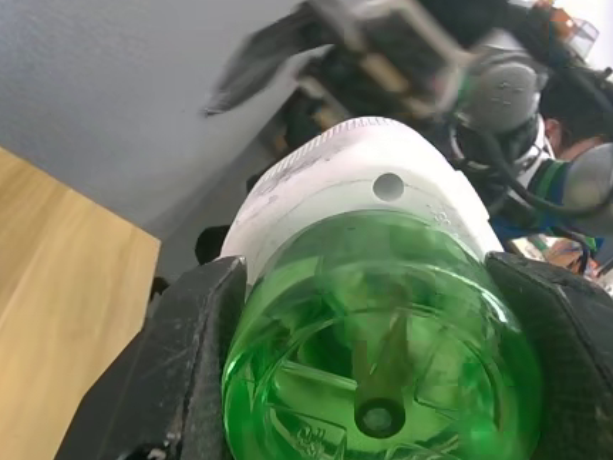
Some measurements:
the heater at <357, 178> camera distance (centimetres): 10.9
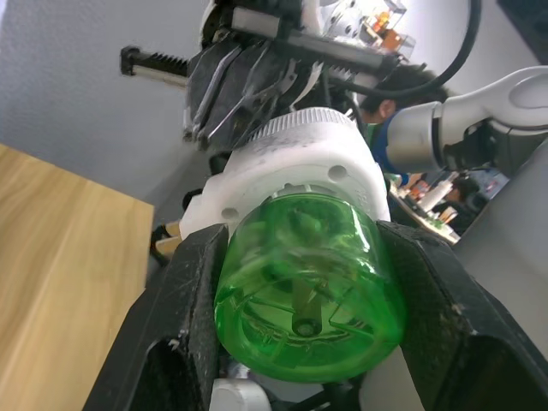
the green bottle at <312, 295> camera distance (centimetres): 7.5
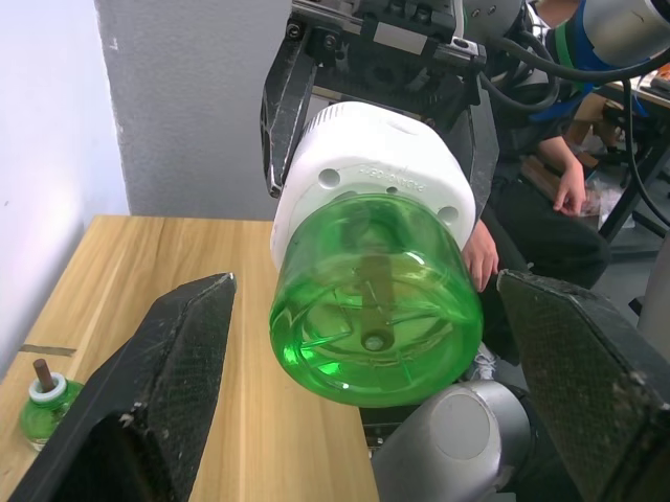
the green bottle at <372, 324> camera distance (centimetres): 9.1
